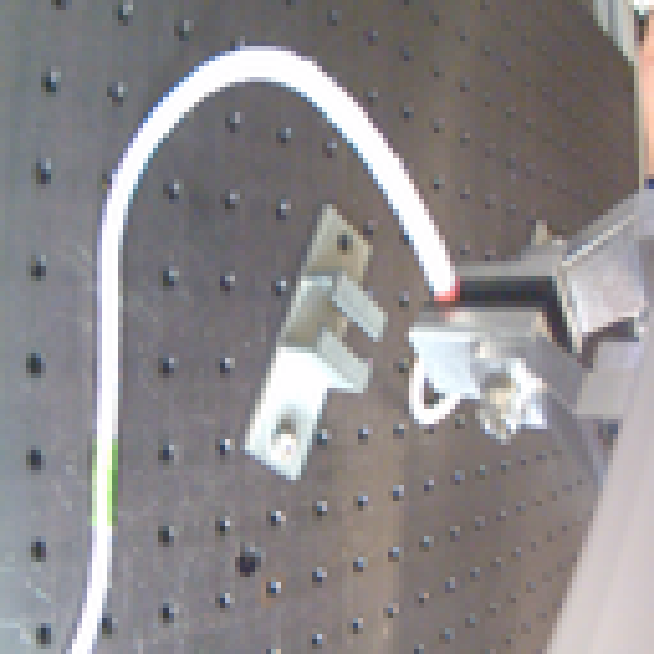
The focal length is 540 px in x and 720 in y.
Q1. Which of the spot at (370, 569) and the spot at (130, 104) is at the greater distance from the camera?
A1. the spot at (370, 569)

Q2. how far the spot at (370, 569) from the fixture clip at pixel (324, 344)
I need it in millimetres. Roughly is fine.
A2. around 105 mm

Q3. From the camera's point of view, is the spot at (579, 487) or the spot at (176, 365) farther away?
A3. the spot at (579, 487)

